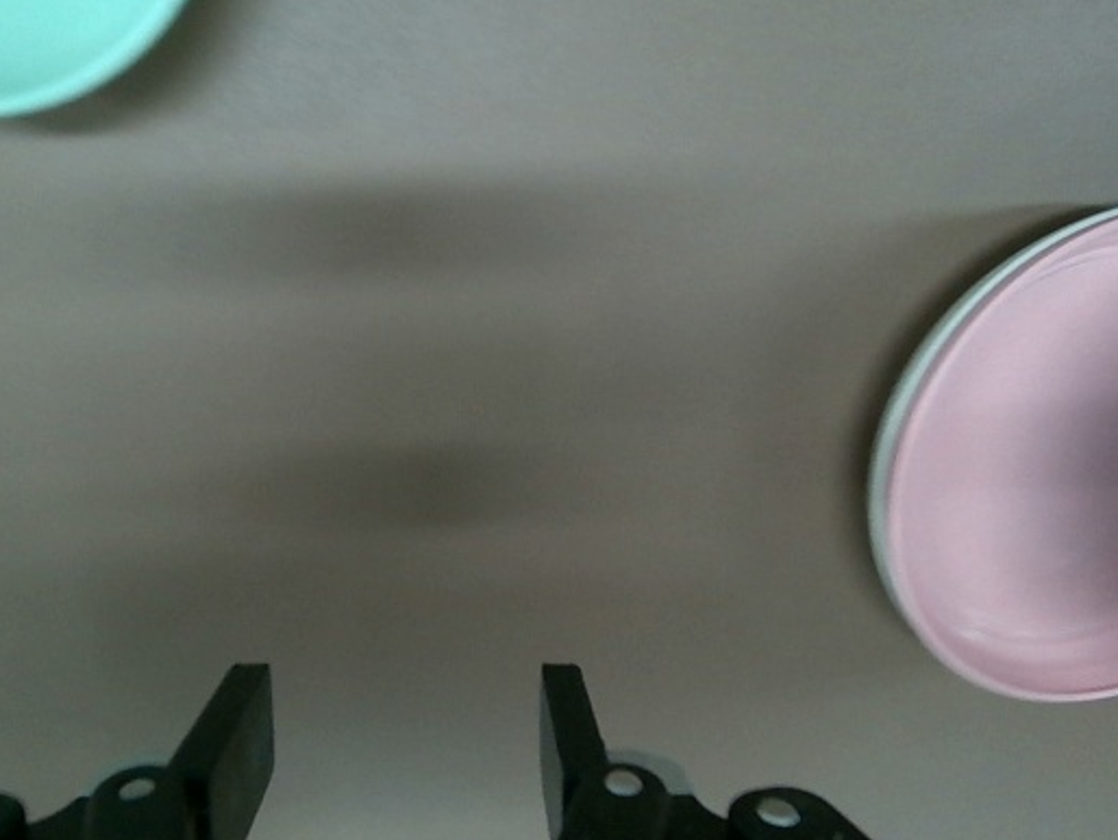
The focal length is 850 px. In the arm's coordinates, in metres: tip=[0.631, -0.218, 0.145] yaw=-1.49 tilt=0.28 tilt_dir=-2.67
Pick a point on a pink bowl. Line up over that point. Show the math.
Pink bowl: pixel (1008, 471)
Spot straight below the gripper: (382, 420)
Gap right in the picture ≈ 0.239 m
Gap up in the picture ≈ -0.029 m
Picture right, in the arm's axes = (cos(yaw), sin(yaw)) = (cos(-1.49), sin(-1.49)) = (0.081, -0.997)
Picture up, in the arm's axes = (-sin(yaw), cos(yaw)) = (0.997, 0.081)
Move = gap right * picture right + gap up * picture up = 0.239 * (0.081, -0.997) + (-0.029) * (0.997, 0.081) = (-0.010, -0.241) m
New position = tip + move = (0.631, -0.218) + (-0.010, -0.241) = (0.621, -0.459) m
Length of the move = sqrt((-0.010)^2 + (-0.241)^2) = 0.241 m
Already lined up (within 0.02 m)? 0.241 >= 0.02, so no
